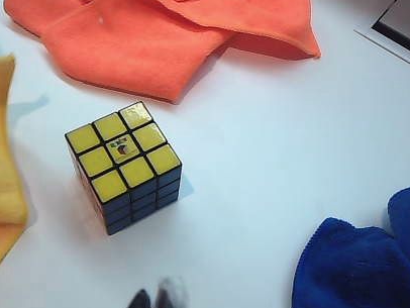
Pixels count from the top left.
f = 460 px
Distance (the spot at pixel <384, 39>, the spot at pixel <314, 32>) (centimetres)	6.9
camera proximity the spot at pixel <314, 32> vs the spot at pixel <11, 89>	spot at pixel <11, 89>
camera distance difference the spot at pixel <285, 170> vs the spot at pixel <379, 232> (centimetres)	4.9
